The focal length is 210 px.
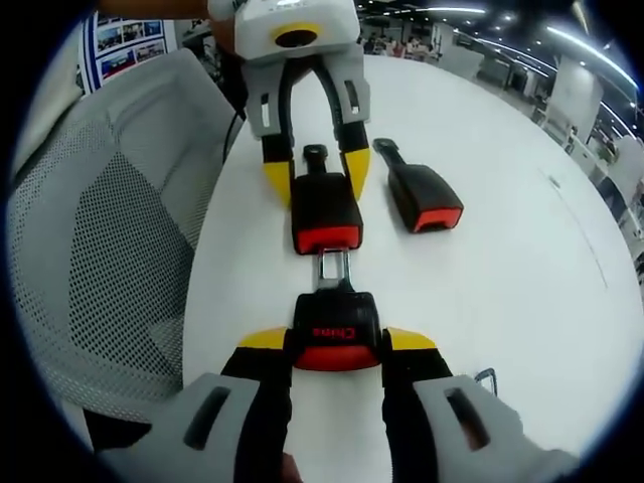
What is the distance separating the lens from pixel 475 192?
0.214m

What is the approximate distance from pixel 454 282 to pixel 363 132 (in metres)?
0.146

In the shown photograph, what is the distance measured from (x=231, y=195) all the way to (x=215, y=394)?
20.6cm

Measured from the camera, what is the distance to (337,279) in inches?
5.85

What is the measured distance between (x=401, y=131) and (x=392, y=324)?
282mm

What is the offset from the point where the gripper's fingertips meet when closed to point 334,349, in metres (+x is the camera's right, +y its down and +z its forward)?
(0.000, -0.004, -0.021)

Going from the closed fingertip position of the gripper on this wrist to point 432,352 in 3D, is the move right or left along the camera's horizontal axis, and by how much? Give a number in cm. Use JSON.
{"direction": "right", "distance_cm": 4.1}

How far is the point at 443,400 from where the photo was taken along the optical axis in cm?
4.4

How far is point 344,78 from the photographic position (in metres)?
0.124

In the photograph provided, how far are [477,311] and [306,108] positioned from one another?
0.404 m

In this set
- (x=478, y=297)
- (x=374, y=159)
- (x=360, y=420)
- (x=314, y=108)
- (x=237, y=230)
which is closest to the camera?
(x=360, y=420)

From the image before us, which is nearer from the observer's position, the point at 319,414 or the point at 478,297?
the point at 319,414

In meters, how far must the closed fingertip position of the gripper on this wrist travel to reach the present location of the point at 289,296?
0.047

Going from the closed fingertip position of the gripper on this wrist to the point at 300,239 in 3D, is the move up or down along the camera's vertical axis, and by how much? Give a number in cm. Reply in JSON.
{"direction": "up", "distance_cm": 6.3}

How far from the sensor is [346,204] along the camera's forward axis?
0.158 metres

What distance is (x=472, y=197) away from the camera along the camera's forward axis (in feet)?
0.689

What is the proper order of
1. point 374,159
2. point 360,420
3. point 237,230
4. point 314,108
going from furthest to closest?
point 314,108 > point 374,159 > point 237,230 > point 360,420

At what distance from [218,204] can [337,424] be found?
228 millimetres

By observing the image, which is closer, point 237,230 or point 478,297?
point 478,297

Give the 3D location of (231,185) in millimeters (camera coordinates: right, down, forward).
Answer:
(-112, -65, 225)

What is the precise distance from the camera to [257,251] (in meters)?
0.175

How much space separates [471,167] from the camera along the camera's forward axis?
24.2cm

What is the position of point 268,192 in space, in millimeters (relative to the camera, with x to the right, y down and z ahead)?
(-63, -52, 217)

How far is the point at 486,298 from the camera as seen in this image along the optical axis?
0.148m

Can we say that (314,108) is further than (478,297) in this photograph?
Yes

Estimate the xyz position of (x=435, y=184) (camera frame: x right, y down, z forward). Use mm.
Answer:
(96, -51, 170)

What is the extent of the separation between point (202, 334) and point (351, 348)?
0.111 meters
